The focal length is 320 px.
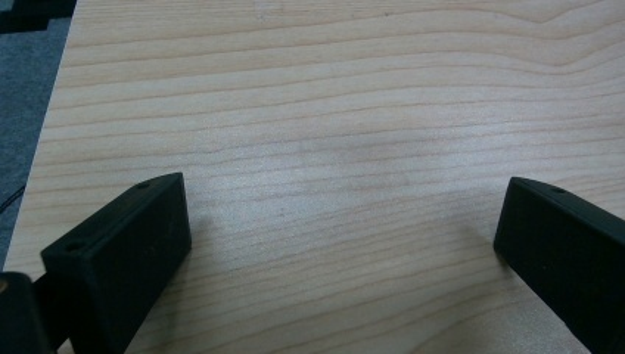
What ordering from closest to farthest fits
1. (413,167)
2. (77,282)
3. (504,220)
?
(77,282) → (504,220) → (413,167)

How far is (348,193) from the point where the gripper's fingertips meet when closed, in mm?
33

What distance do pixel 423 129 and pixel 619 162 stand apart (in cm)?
9.8

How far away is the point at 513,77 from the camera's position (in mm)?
177

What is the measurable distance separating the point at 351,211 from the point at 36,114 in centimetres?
120.6

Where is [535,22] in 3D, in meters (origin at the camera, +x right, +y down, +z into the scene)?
(0.140, -0.095, 0.197)

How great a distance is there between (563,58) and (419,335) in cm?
17.9

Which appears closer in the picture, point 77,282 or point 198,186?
point 77,282

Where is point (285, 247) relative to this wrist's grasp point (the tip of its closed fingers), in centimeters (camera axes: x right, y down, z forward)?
(-2.2, 2.3, 2.2)

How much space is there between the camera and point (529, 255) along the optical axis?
91mm

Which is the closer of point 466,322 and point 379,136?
point 466,322

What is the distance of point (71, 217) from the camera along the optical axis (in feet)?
0.44

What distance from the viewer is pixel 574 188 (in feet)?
0.50

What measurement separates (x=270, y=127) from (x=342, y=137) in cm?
3.6

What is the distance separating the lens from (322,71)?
173mm

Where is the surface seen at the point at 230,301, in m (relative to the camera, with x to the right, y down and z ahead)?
(-0.032, 0.049, 0.125)

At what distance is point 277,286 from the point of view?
128 millimetres

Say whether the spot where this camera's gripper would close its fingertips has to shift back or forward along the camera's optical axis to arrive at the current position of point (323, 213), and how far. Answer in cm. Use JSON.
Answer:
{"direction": "forward", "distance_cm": 2.8}

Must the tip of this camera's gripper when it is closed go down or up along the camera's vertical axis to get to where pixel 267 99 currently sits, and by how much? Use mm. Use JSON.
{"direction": "up", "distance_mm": 46}

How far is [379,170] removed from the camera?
15.0cm

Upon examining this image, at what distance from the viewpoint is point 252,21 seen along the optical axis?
0.19 metres

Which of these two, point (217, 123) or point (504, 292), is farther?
point (217, 123)

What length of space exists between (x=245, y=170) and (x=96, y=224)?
82 mm

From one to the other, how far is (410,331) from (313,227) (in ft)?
0.18

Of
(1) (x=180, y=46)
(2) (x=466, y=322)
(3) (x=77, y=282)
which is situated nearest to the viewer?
(3) (x=77, y=282)

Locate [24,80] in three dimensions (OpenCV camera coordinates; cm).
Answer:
(-92.0, -30.8, 101.6)

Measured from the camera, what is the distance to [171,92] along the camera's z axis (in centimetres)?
16.4
